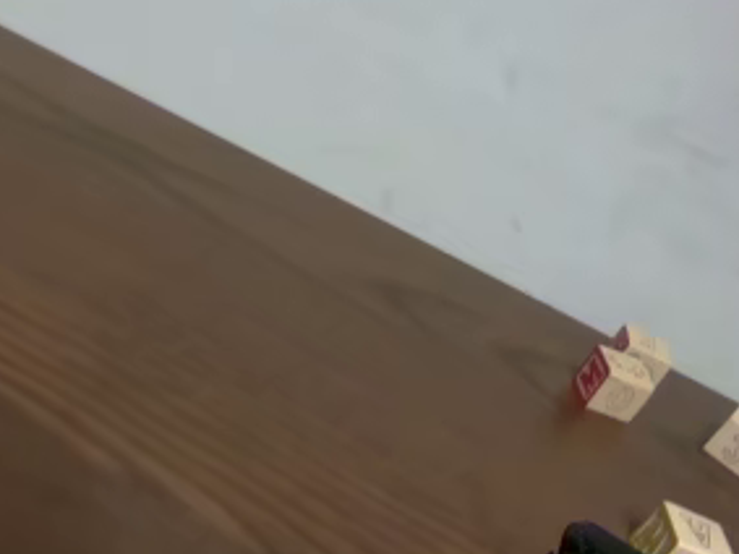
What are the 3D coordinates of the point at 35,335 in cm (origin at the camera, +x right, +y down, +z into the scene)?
(-15.0, 2.6, 36.2)

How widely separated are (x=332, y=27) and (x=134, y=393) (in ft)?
1.049

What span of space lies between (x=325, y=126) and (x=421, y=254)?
11.4 centimetres

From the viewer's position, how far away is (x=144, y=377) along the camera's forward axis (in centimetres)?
37.3

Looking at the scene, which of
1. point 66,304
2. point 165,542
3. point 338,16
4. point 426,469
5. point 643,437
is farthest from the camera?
point 338,16

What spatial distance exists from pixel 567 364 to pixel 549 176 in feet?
0.413

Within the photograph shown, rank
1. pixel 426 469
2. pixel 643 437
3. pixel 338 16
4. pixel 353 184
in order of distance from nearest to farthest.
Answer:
pixel 426 469
pixel 643 437
pixel 338 16
pixel 353 184

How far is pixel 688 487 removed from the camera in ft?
1.675

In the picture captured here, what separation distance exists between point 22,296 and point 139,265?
77mm

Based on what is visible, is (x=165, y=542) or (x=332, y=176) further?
(x=332, y=176)

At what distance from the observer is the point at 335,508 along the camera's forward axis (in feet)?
1.193

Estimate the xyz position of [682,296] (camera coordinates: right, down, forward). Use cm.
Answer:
(20.7, 1.3, 61.0)

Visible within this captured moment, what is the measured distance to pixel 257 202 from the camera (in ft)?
1.860

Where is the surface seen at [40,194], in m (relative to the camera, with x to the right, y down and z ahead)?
(-0.185, -0.046, 0.454)

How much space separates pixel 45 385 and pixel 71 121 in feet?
0.853

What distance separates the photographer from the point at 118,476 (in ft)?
1.048

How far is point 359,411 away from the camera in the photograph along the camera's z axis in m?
0.427

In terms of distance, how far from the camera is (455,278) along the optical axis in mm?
605

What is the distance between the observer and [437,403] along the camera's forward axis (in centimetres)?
46.4

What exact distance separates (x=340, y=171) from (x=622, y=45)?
7.88 inches

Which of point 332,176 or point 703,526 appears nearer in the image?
point 703,526

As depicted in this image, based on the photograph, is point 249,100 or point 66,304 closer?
point 66,304

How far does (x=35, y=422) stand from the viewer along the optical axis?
32.1 cm
